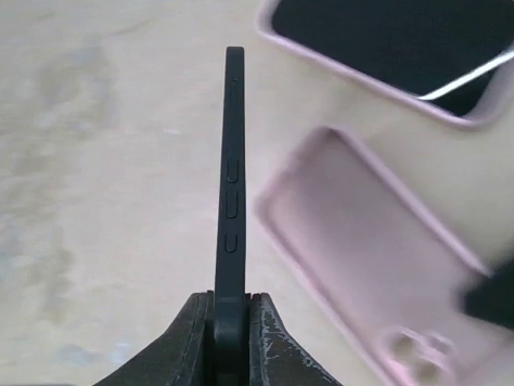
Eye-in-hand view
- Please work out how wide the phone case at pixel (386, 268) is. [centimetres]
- 8.2 cm
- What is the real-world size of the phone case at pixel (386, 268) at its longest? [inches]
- 6.4 in
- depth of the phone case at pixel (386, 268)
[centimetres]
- 26.7 cm
